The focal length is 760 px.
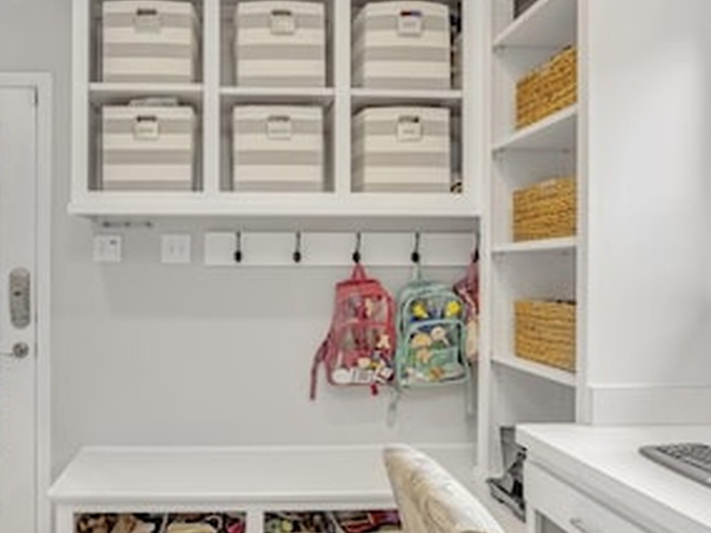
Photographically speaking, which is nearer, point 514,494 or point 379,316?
point 514,494

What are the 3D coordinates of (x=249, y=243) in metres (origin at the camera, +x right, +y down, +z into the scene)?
(-0.43, -0.09, 2.95)

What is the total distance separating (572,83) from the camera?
2.19m

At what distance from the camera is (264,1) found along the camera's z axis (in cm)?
269

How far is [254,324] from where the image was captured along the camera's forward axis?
299cm

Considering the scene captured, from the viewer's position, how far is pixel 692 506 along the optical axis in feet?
4.57

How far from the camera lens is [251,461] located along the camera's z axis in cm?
285

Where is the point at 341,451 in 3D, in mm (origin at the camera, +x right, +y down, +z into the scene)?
(-69, 734, 3021)

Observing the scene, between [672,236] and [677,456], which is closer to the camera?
[677,456]

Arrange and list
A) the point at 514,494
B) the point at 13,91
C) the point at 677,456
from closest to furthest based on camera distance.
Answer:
the point at 677,456, the point at 514,494, the point at 13,91

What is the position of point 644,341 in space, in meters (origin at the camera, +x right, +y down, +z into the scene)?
(0.71, 0.19, 2.03)

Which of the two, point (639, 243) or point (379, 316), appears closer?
point (639, 243)

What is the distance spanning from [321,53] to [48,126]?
1.14 meters

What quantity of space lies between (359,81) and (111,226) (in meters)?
1.10

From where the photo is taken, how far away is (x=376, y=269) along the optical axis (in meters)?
3.04

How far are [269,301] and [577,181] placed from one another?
1.33m

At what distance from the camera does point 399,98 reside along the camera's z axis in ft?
8.94

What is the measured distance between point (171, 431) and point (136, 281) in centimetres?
61

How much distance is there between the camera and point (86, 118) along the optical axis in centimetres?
249

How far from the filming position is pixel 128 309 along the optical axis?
292 cm

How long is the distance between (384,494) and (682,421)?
3.17 ft

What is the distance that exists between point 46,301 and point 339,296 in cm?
116

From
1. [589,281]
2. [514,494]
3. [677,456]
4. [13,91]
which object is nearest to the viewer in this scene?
[677,456]
